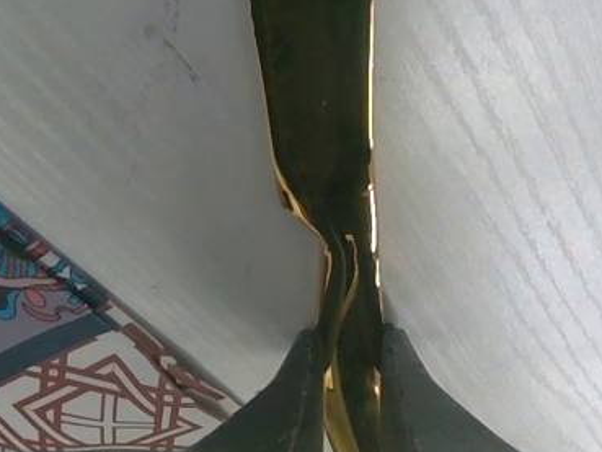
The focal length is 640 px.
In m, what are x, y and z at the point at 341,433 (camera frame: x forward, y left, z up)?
(0.162, -0.011, -0.054)

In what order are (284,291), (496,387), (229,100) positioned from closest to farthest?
(229,100) < (284,291) < (496,387)

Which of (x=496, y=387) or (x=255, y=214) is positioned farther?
(x=496, y=387)

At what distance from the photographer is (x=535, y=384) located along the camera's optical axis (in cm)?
16.1

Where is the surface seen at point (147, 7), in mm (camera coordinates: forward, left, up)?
(103, 24, 34)

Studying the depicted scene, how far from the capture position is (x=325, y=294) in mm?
137

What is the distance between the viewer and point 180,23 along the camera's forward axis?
0.345ft

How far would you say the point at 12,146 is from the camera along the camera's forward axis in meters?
0.12

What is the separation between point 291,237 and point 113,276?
0.125 feet

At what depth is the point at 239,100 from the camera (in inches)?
4.45

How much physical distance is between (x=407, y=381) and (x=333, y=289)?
0.04m

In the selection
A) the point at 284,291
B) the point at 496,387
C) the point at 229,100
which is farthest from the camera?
the point at 496,387

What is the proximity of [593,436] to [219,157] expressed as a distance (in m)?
0.14

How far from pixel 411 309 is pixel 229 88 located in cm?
6.5

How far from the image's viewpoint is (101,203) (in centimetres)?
12.5

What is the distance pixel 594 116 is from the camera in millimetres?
115

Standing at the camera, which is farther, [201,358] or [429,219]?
[201,358]

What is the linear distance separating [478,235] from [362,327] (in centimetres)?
3.3

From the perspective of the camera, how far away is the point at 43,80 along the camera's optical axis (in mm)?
111

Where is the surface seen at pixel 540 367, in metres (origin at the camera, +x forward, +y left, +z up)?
(0.157, -0.062, -0.036)

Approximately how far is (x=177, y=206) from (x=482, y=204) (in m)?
0.06

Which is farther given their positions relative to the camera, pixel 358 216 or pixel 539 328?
pixel 539 328

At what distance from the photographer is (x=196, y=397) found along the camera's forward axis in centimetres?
15.6
